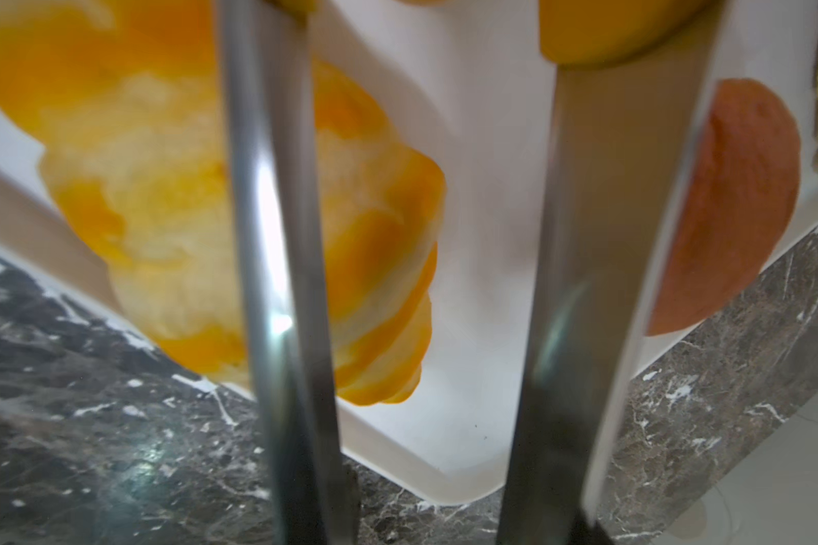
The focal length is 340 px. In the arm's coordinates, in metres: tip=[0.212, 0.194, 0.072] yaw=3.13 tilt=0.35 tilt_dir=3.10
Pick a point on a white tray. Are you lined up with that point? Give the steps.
White tray: pixel (449, 64)
Going straight down, the gripper lands at: (412, 390)
Gap right in the image: about 0.021 m
Gap up in the image: about 0.096 m
Image right, in the arm's axes = (cos(yaw), sin(yaw)) = (cos(3.13), sin(3.13)) = (-1.000, 0.012)
Image up, in the arm's axes = (-sin(yaw), cos(yaw)) = (-0.012, -1.000)
Move = gap right * image right + gap up * image up = 0.021 * (-1.000, 0.012) + 0.096 * (-0.012, -1.000) = (-0.022, -0.096) m
Goal = tip + move = (0.212, 0.194) + (-0.022, -0.096) = (0.190, 0.098) m
Length of the move = sqrt((-0.022)^2 + (-0.096)^2) = 0.098 m
Lined up (within 0.02 m)? 0.098 >= 0.02, so no
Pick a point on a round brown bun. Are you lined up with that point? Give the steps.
Round brown bun: pixel (739, 205)
Going straight down, the gripper lands at: (412, 390)
Gap right in the image: about 0.100 m
Gap up in the image: about 0.061 m
Image right, in the arm's axes = (cos(yaw), sin(yaw)) = (cos(3.13), sin(3.13)) = (-1.000, 0.012)
Image up, in the arm's axes = (-sin(yaw), cos(yaw)) = (-0.012, -1.000)
Move = gap right * image right + gap up * image up = 0.100 * (-1.000, 0.012) + 0.061 * (-0.012, -1.000) = (-0.101, -0.060) m
Goal = tip + move = (0.212, 0.194) + (-0.101, -0.060) = (0.111, 0.134) m
Length of the move = sqrt((-0.101)^2 + (-0.060)^2) = 0.117 m
Lined up (within 0.02 m)? 0.117 >= 0.02, so no
